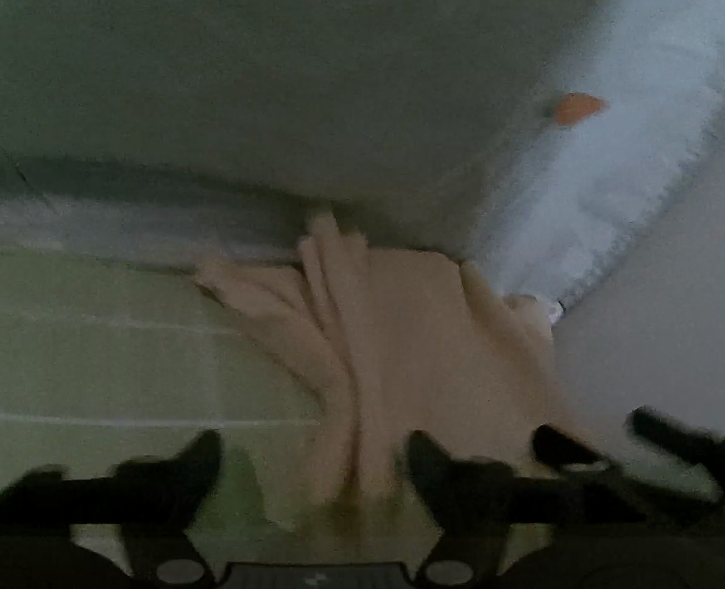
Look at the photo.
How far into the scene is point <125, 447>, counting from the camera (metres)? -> It's roughly 0.125 metres from the lens.
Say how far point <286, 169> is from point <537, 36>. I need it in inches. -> roughly 5.3 inches
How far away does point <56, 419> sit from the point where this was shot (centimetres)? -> The depth is 11.7 centimetres.
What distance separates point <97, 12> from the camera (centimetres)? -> It's 11.2 centimetres away.
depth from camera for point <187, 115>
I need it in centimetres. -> Depth: 15.5 centimetres.
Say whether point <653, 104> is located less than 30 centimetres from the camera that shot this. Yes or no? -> yes
